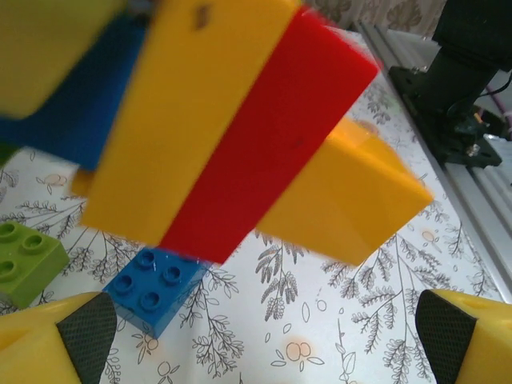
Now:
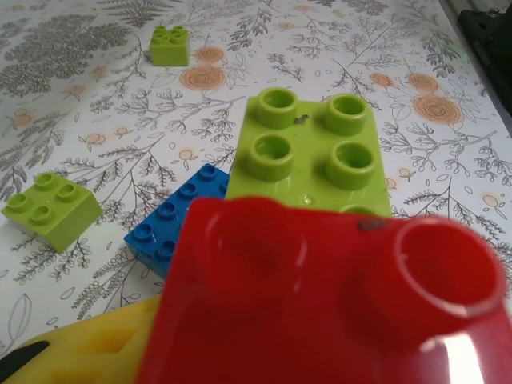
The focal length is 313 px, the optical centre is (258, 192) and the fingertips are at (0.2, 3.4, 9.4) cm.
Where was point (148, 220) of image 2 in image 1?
[126, 270]
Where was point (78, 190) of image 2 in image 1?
[47, 241]
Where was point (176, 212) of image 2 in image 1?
[155, 262]
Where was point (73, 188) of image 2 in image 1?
[41, 239]
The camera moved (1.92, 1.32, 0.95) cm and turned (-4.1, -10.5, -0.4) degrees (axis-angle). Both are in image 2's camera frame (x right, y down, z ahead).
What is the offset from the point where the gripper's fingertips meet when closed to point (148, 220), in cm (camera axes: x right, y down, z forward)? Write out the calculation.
Same point in image 1: (126, 270)
Lens distortion: small
With the camera's turn undone = (126, 270) rotated by (4.1, 10.5, 0.4) degrees = (190, 242)
Disparity in x = 190 − 148 = 42 px
Pixels from centre = 190 − 258 = -68 px
Depth = (focal length × move right − pixels from centre × move ahead) / disparity = (313 × 1.92 − (-68) × 0.95) / 42 = (600.96 − (-64.6)) / 42 = 665.56 / 42 = 15.8 cm
Right of the camera = (x − centre x) × depth / focal length = (148 − 258) × 15.8 / 313 = -5.6 cm
Down from the camera = (y − centre y) × depth / focal length = (220 − 192) × 15.8 / 313 = 1.4 cm
From the fingertips = (right, down, depth) − fingertips = (-5.6, 1.4, 15.8) − (0.2, 3.4, 9.4) = (-5.8, -2.0, 6.4) cm
Would the fingertips close on that exact spot? no
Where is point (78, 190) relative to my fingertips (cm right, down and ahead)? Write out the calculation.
Same point in image 1: (47, 241)
Lens distortion: small
With the camera's turn undone = (47, 241) rotated by (4.1, 10.5, 0.4) degrees = (123, 214)
Disparity in x = 123 − 78 = 45 px
Pixels from centre = 123 − 258 = -135 px
Depth = (focal length × move right − pixels from centre × move ahead) / disparity = (313 × 1.92 − (-135) × 0.95) / 45 = (600.96 − (-128.25)) / 45 = 729.21 / 45 = 16.2 cm
Right of the camera = (x − centre x) × depth / focal length = (78 − 258) × 16.2 / 313 = -9.3 cm
Down from the camera = (y − centre y) × depth / focal length = (190 − 192) × 16.2 / 313 = -0.1 cm
From the fingertips = (right, down, depth) − fingertips = (-9.3, -0.1, 16.2) − (0.2, 3.4, 9.4) = (-9.5, -3.5, 6.8) cm
Would the fingertips close on that exact spot? no
